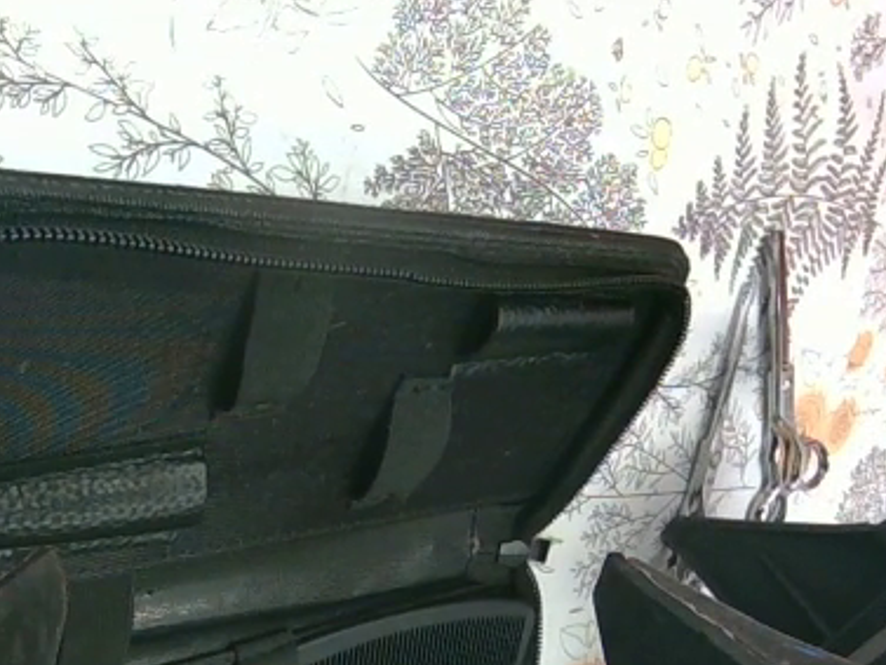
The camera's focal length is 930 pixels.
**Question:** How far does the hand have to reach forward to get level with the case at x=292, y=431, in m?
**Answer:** 0.060

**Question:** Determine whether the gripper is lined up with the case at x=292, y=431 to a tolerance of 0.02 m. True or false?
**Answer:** false

